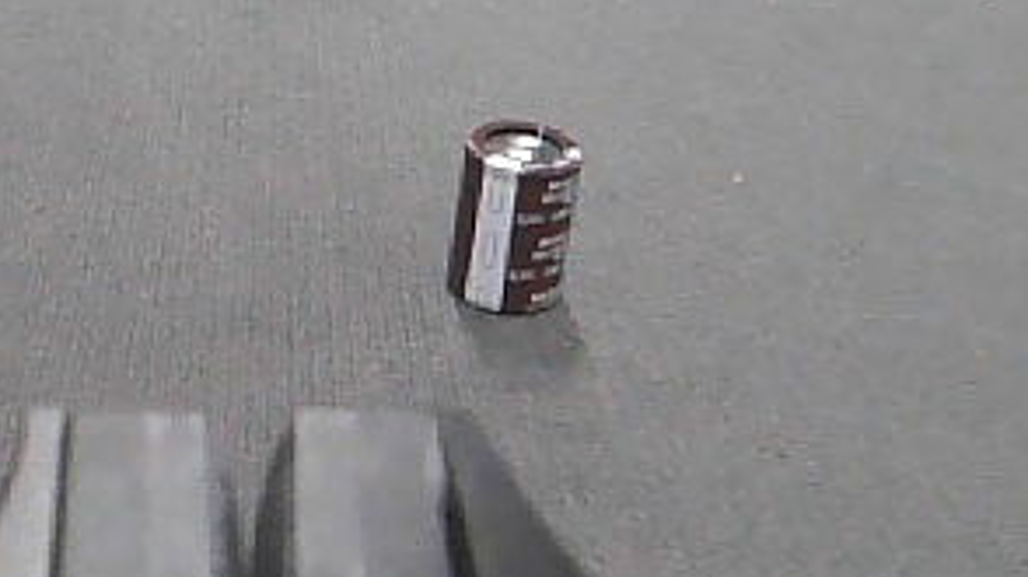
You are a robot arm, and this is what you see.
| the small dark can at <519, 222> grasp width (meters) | 0.029 |
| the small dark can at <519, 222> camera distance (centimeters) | 43.2 |
